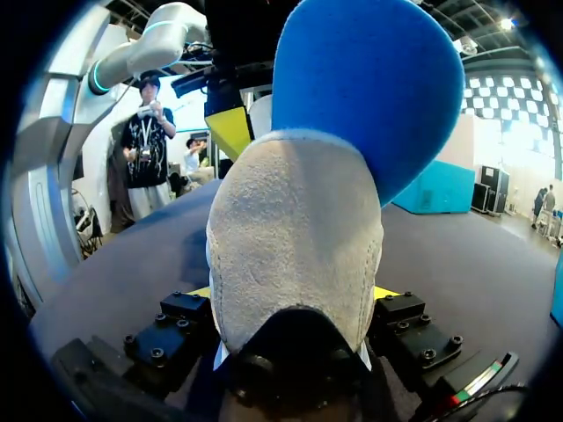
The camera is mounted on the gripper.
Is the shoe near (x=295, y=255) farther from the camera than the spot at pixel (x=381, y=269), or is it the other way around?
the spot at pixel (x=381, y=269)

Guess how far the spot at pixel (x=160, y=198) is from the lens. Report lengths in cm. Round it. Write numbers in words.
one hundred twenty-four centimetres

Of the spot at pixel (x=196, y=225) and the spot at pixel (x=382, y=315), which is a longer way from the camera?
the spot at pixel (x=196, y=225)

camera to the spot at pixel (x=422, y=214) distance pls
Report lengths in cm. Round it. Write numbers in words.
thirty-eight centimetres

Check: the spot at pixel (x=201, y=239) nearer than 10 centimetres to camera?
no

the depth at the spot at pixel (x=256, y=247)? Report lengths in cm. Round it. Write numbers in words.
six centimetres

